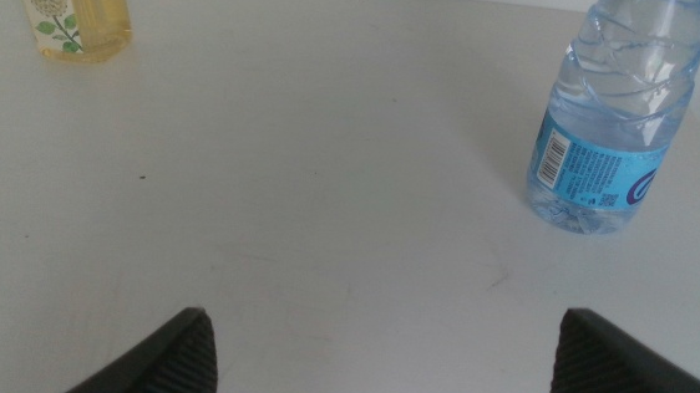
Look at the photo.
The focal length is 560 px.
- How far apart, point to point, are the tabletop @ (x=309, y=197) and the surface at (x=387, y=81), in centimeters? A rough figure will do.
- Approximately 15 cm.
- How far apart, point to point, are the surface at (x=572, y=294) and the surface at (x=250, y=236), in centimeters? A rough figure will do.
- Approximately 17 cm.
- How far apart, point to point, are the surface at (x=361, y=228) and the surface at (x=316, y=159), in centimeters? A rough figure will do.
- Approximately 7 cm.
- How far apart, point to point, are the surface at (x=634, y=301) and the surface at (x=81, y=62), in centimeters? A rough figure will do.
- Approximately 40 cm.
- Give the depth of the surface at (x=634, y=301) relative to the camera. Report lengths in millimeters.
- Approximately 280 mm.
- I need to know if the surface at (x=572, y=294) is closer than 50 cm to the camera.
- Yes.
